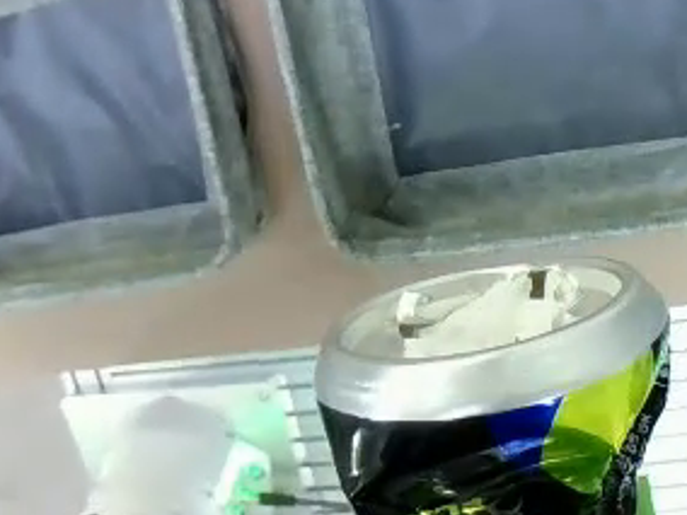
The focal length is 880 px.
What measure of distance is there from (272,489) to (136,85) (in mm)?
441

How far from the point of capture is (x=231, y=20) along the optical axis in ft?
1.86

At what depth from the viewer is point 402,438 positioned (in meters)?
0.10

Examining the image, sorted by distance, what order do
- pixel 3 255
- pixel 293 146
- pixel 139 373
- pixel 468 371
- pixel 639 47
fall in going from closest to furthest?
pixel 468 371
pixel 639 47
pixel 293 146
pixel 3 255
pixel 139 373

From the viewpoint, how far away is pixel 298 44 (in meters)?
0.51

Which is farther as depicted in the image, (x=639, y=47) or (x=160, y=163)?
(x=160, y=163)

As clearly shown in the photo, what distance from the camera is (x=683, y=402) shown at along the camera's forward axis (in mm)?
759

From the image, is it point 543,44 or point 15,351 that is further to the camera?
point 15,351

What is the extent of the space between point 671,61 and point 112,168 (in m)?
0.39

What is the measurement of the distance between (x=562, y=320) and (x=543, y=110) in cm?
45.5

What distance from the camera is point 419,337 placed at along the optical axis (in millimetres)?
119

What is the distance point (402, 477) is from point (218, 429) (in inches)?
29.75

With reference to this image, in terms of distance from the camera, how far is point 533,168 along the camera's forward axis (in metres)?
0.56

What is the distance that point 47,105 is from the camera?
612 millimetres

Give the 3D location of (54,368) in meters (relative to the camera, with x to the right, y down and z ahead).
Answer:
(-0.243, 0.089, 0.703)

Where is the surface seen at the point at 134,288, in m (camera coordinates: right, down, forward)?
(-0.136, 0.019, 0.559)

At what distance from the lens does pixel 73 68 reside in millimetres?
597

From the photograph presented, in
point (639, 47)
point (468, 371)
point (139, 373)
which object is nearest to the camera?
point (468, 371)

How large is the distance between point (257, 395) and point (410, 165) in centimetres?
34.5

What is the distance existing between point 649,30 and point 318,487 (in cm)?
55.4

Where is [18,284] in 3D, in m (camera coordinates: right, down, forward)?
(-0.237, 0.017, 0.609)

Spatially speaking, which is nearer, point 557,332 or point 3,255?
point 557,332

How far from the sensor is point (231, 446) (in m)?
0.83
